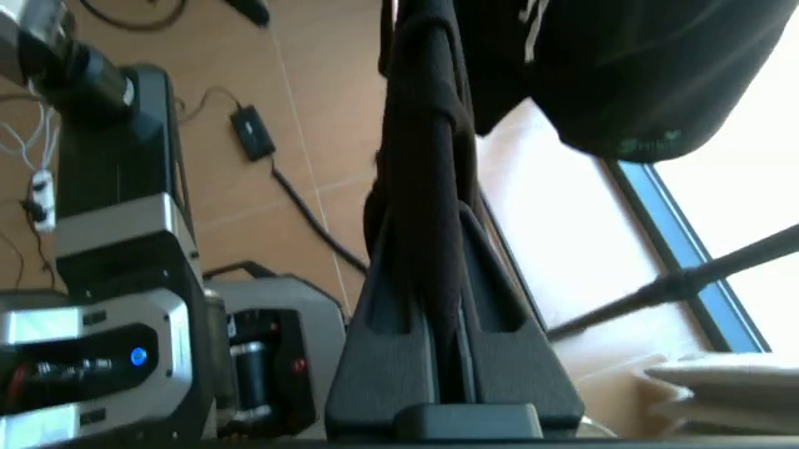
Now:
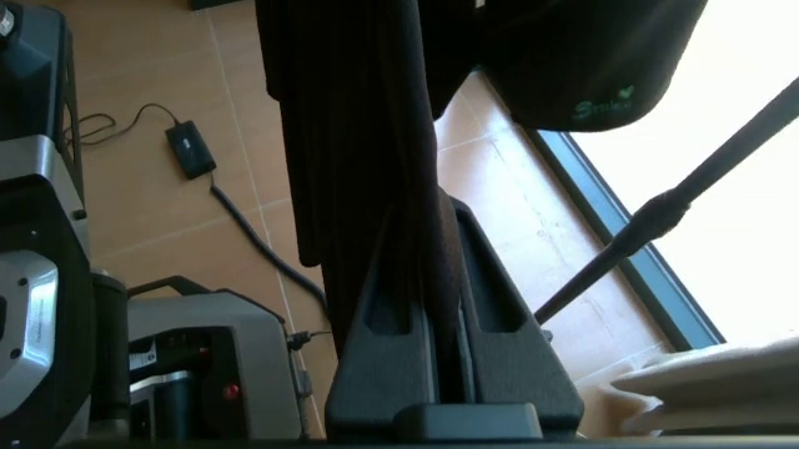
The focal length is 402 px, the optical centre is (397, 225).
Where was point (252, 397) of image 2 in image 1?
[316, 370]
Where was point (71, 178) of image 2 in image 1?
[185, 222]
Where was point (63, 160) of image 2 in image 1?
[178, 208]
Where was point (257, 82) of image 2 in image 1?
[310, 61]
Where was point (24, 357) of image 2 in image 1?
[174, 375]
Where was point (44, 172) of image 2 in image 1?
[169, 226]
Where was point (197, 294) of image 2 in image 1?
[267, 278]
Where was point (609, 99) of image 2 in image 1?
[655, 139]
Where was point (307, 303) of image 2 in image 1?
[360, 285]
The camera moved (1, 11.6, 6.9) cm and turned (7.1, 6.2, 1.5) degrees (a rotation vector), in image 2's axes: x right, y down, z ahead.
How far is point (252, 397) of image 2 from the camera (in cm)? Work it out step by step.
Match in image 1: (316, 370)
Lens distortion: small
Without the rotation = (316, 370) rotated by (-7.1, -6.2, -1.5) degrees = (268, 437)
Shift in y = 437 - 397 = 40 px
Pixels from centre = 437 - 225 = 212 px
Depth = (focal length * move down - pixels from centre * move ahead) / shift = (402 * 11.6 - 212 * 6.9) / 40 = (4663.2 - 1462.8) / 40 = 3200.4 / 40 = 80.0 cm
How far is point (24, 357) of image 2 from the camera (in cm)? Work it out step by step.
Match in image 1: (174, 375)
Lens distortion: too large to triangulate
Depth by eye ~ 30.6 cm
